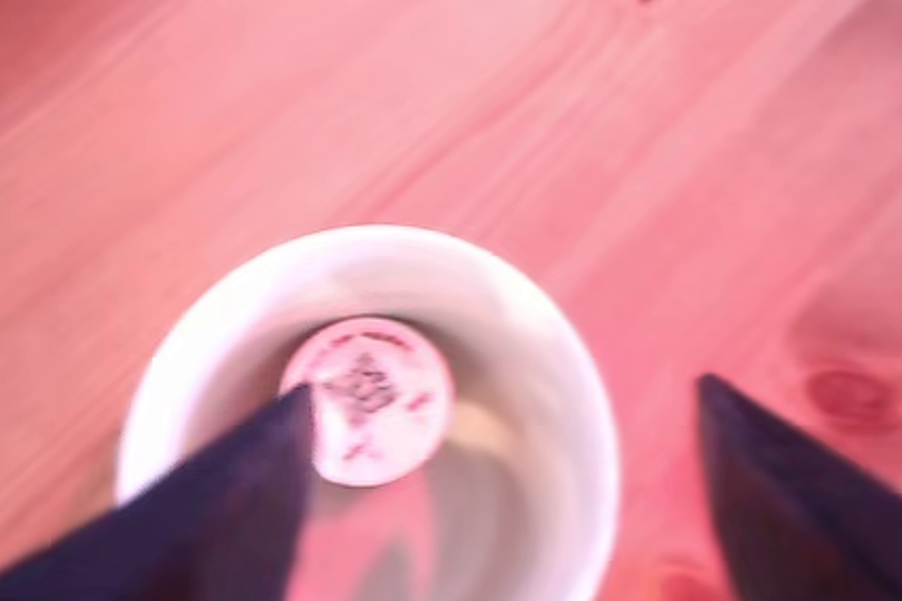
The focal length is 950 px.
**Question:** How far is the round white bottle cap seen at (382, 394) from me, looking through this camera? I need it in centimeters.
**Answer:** 19.7

